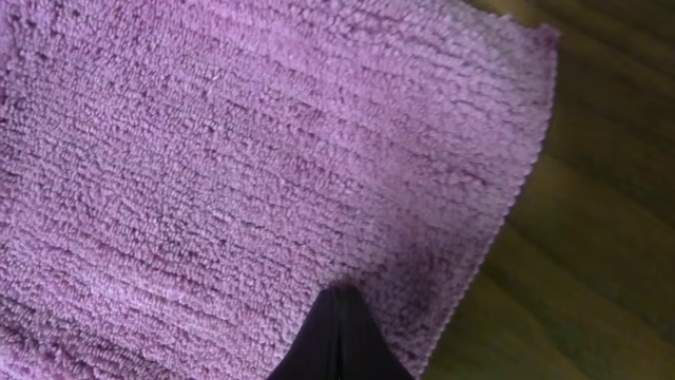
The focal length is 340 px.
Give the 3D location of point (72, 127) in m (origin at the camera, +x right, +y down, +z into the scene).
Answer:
(-0.079, -0.019, 0.102)

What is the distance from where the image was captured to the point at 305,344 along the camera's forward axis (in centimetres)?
6.4

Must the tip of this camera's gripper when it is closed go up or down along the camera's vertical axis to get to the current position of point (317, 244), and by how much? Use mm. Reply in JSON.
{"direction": "up", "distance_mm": 19}

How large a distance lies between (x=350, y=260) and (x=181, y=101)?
0.067 m

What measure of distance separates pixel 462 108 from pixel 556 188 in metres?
0.034

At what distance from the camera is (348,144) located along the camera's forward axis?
95mm

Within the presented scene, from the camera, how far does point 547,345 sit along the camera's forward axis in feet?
0.315

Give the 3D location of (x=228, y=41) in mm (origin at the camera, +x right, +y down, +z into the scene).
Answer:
(-30, -42, 97)

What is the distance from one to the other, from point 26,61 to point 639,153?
0.177 metres

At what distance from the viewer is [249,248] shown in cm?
10.0

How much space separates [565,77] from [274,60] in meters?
0.079

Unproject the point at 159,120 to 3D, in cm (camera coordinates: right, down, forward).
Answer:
(-5.1, -2.0, 10.0)

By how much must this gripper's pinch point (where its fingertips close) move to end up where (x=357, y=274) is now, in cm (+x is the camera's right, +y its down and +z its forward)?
(0.7, -1.0, 0.3)

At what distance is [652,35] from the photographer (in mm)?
88

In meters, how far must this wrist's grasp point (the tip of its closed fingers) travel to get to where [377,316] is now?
0.013

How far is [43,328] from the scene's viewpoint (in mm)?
105

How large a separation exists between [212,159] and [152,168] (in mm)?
19

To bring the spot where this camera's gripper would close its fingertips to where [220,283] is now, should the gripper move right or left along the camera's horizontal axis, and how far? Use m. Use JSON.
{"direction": "left", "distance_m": 0.033}

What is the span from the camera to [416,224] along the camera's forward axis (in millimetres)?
96

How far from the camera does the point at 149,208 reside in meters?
0.102

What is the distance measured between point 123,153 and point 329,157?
0.203 ft

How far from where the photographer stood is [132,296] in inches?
4.06
